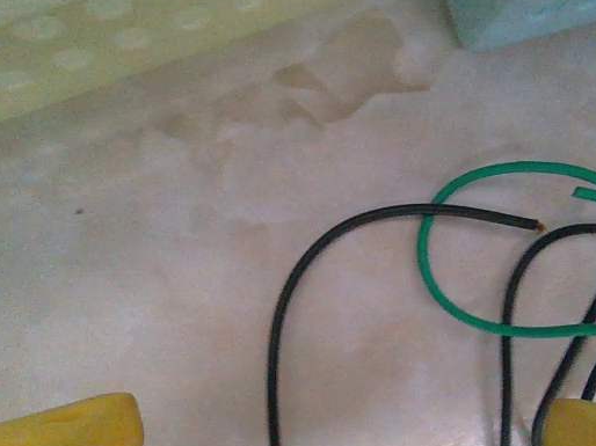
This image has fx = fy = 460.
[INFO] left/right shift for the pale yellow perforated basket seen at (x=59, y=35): Left 6 cm.
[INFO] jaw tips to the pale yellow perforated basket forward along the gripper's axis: 4 cm.
